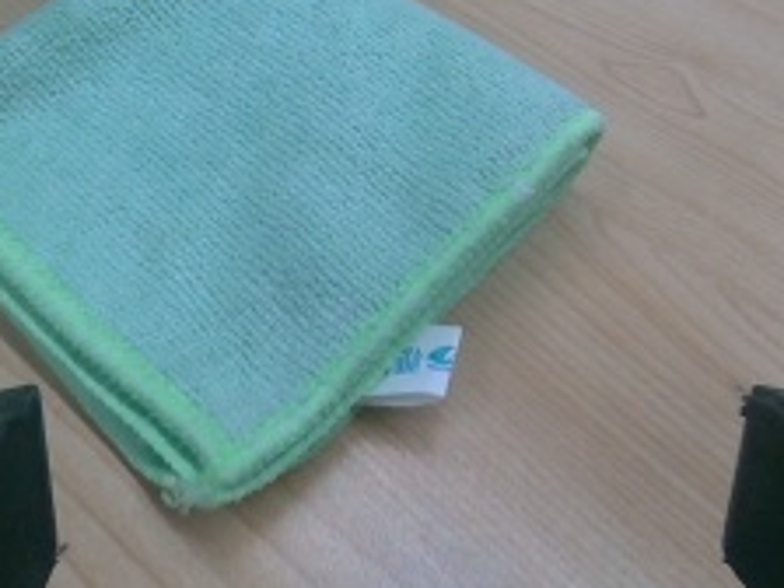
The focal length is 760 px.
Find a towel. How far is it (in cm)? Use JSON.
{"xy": [232, 166], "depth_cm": 16.8}
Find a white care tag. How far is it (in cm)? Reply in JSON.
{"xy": [418, 379], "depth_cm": 15.0}
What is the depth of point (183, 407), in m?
0.141
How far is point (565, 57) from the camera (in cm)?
21.5
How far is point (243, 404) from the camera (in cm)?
14.2
